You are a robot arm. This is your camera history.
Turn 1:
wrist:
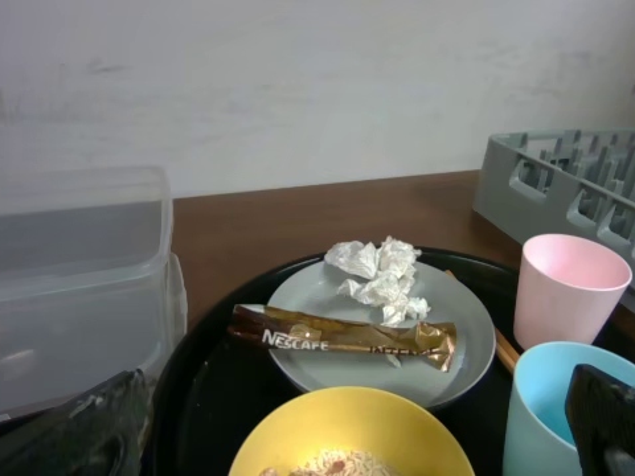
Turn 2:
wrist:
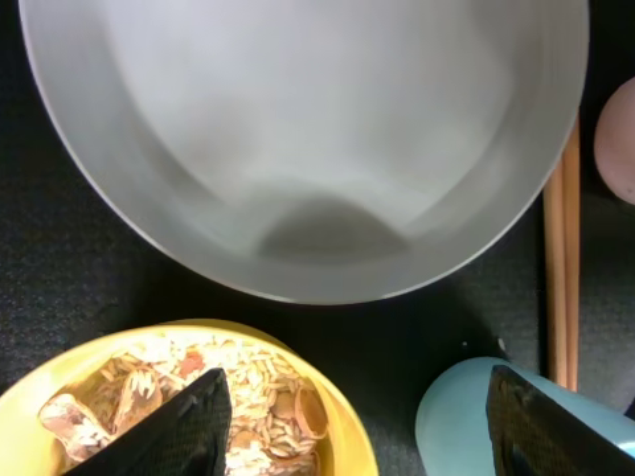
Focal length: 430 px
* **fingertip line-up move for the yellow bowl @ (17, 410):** Left: 0.093 m; down: 0.021 m.
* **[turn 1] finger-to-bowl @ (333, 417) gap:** 0.178 m.
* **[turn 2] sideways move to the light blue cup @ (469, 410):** Right: 0.039 m.
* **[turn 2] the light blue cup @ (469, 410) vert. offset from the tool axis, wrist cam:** Down: 0.049 m.
